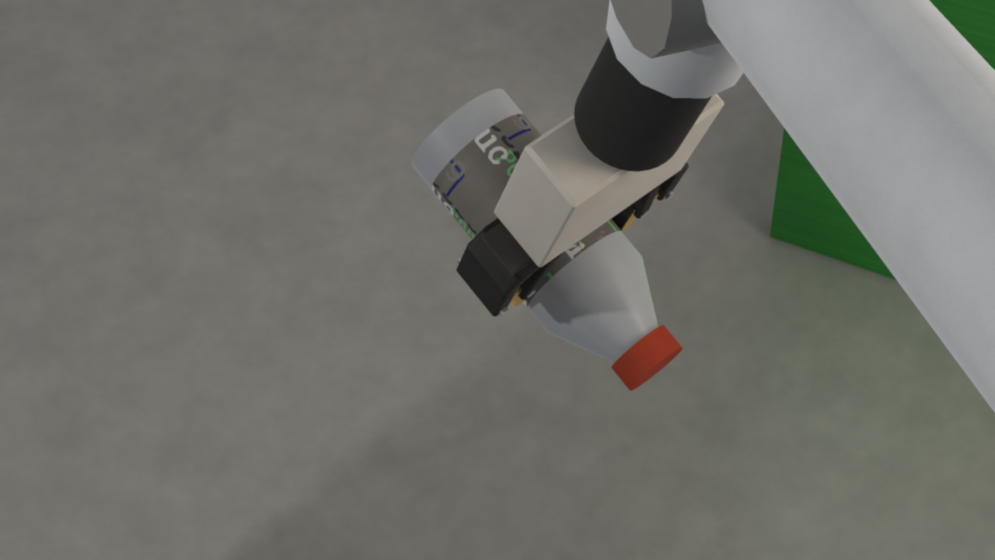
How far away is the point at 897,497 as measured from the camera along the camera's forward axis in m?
2.057

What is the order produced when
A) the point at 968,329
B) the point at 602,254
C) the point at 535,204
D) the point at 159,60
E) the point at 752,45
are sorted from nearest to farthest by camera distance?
the point at 968,329, the point at 752,45, the point at 535,204, the point at 602,254, the point at 159,60

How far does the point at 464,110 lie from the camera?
876 millimetres

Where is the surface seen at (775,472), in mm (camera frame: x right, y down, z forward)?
(290, 201, 2081)

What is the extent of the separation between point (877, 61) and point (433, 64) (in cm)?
202.3

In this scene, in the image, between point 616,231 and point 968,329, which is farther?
point 616,231

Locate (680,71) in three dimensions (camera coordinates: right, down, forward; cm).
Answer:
(6.3, -7.1, 68.3)

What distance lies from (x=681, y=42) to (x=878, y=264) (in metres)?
1.677

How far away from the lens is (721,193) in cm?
237.1

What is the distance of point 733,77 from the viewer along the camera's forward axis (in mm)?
697

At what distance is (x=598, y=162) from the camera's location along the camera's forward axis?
768mm

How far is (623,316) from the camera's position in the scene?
864mm

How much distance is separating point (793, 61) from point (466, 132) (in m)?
0.331

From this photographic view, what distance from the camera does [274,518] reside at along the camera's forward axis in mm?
2042

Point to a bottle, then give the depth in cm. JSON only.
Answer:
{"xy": [584, 276], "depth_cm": 85.9}

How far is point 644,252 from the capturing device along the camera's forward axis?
2.303 meters

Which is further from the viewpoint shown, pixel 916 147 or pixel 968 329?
pixel 916 147

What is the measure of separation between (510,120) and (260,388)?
1323mm
